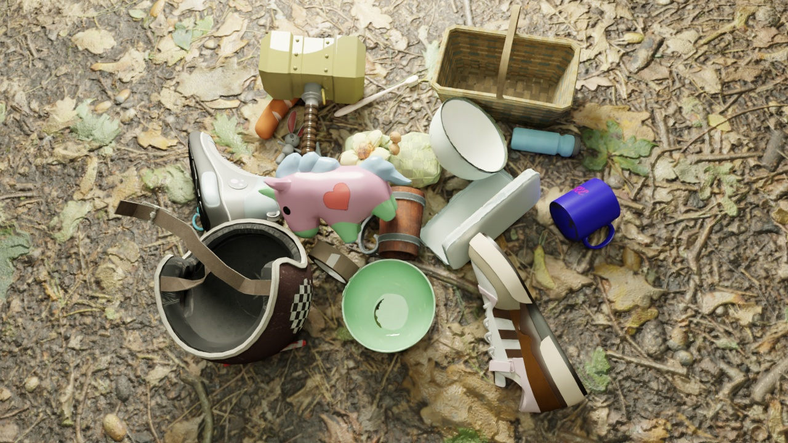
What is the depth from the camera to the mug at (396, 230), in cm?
98.2
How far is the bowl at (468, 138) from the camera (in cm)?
98.6
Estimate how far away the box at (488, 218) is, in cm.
95.8
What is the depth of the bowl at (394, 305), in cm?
92.2
